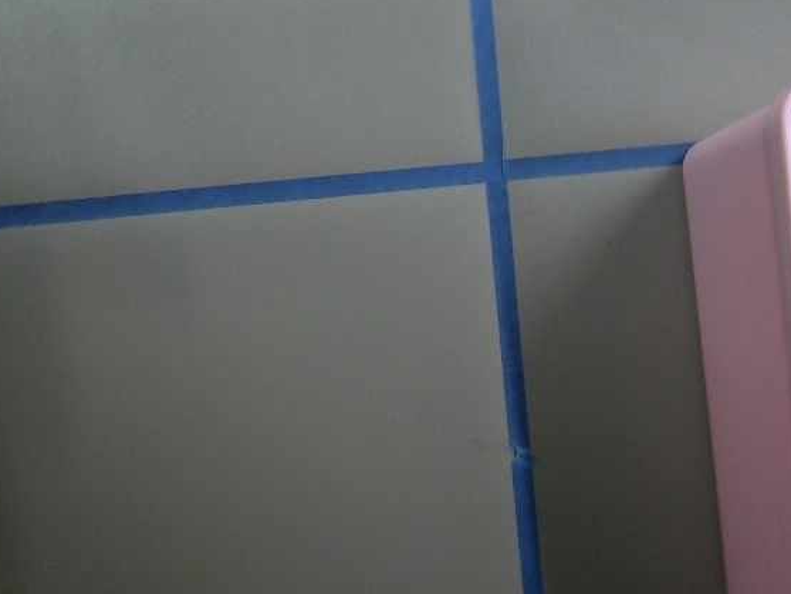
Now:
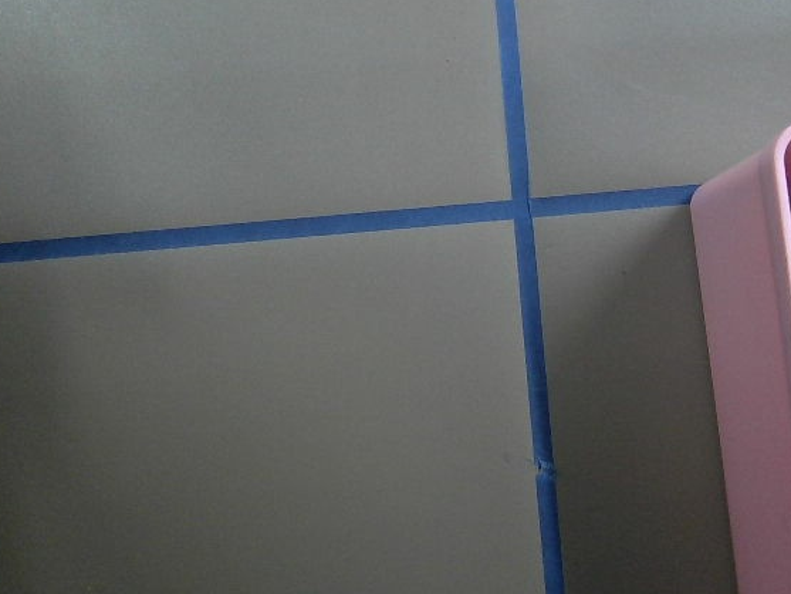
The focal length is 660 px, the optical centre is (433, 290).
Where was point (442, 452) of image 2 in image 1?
[409, 439]
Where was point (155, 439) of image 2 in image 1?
[95, 429]
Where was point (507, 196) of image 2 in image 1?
[479, 157]
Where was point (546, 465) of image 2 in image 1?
[521, 451]
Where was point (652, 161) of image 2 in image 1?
[641, 116]
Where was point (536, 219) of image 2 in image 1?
[510, 183]
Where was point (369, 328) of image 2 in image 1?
[327, 306]
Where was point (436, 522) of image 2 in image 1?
[404, 513]
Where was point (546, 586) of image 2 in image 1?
[521, 577]
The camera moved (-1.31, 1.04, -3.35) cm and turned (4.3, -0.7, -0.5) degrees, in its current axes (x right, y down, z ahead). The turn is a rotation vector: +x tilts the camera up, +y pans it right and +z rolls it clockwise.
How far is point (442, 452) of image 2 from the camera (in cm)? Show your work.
In image 1: (409, 439)
Lens distortion: small
With the camera's turn undone = (409, 439) rotated by (-4.3, 0.7, 0.5) degrees = (415, 492)
Disparity in y = 492 − 452 = 40 px
Pixels from centre = 492 − 290 = 202 px
Depth = (focal length × move down − pixels from centre × move ahead) / disparity = (660 × 1.04 − 202 × (-3.35)) / 40 = (686.4 − (-676.7)) / 40 = 1363.1 / 40 = 34.1 cm
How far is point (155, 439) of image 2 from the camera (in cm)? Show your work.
In image 1: (95, 429)
Lens distortion: small
With the camera's turn undone = (95, 429) rotated by (-4.3, 0.7, 0.5) degrees = (97, 478)
Disparity in x = 97 − 155 = -58 px
Pixels from centre = 97 − 433 = -336 px
Depth = (focal length × move right − pixels from centre × move ahead) / disparity = (660 × (-1.31) − (-336) × (-3.35)) / (-58) = (-864.6 − 1125.6) / (-58) = -1990.2 / (-58) = 34.3 cm
